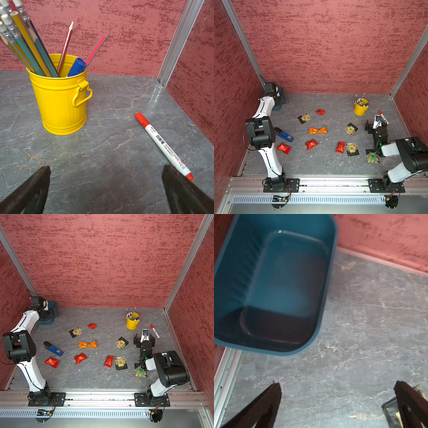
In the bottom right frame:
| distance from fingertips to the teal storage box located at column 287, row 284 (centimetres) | 22.2 |
